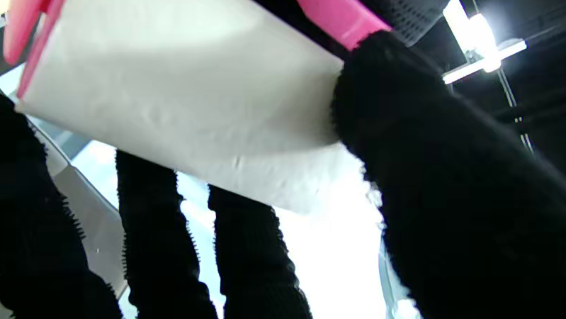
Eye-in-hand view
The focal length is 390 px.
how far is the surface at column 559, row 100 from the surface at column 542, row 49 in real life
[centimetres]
Approximately 66.9 centimetres
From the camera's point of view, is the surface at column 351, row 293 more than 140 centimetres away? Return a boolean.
False
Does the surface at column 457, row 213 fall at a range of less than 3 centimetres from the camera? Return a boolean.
False
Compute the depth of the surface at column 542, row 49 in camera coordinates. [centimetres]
Approximately 364.1 centimetres
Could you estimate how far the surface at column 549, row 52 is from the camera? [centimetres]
Approximately 359.2 centimetres
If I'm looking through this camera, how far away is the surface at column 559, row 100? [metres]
Approximately 3.200 metres
